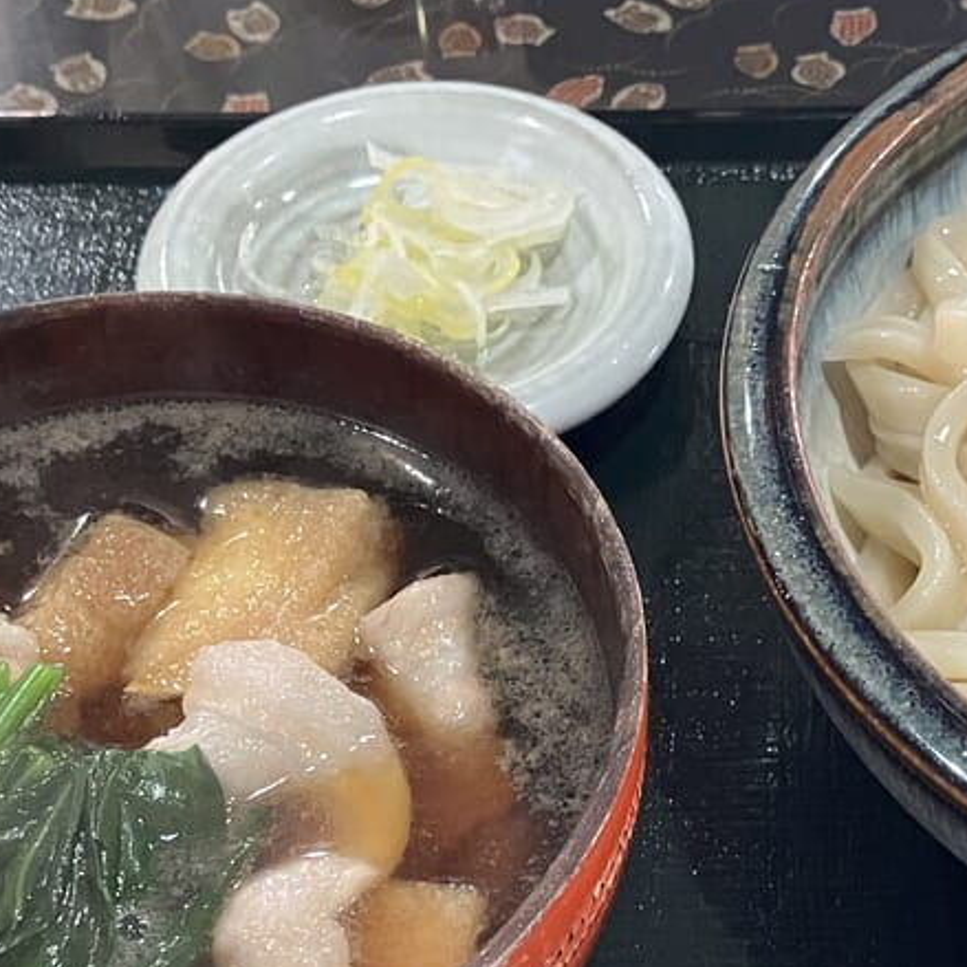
The estimate for the length of the small white dish is 8.9 cm.
